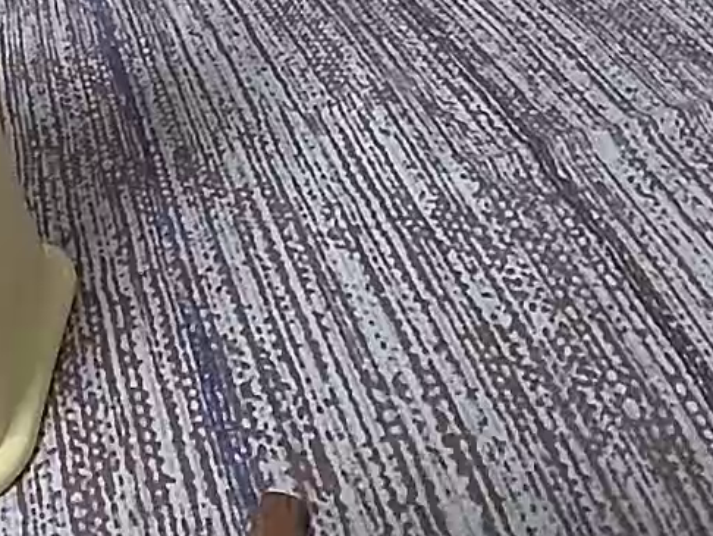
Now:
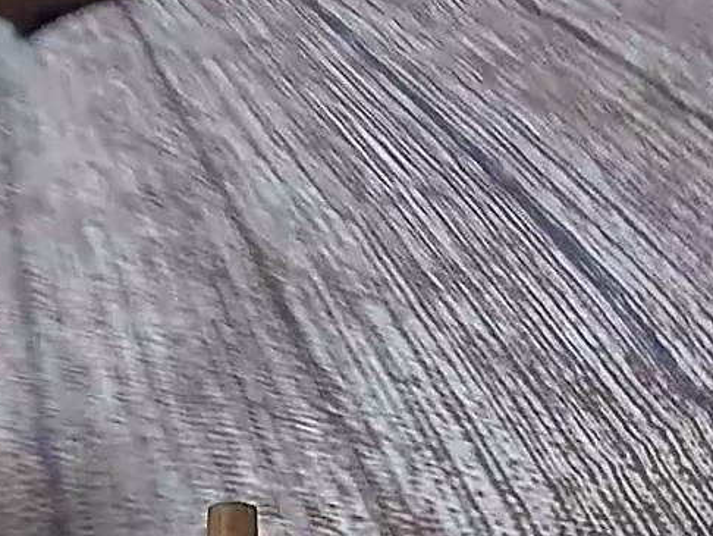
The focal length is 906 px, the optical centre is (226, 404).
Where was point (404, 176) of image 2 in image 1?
out of view
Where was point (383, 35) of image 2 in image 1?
out of view
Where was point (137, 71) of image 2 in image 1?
out of view
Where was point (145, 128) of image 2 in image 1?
out of view
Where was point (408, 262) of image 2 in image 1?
out of view
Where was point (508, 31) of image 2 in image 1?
out of view
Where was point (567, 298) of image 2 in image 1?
out of view
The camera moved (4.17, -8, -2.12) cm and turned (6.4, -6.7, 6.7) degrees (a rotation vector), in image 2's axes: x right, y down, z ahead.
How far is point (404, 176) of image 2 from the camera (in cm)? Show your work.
Same point in image 1: out of view, so can't triangulate
Depth ≈ 29.5 cm
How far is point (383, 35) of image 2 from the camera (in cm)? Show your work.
Same point in image 1: out of view, so can't triangulate
Depth ≈ 36.7 cm
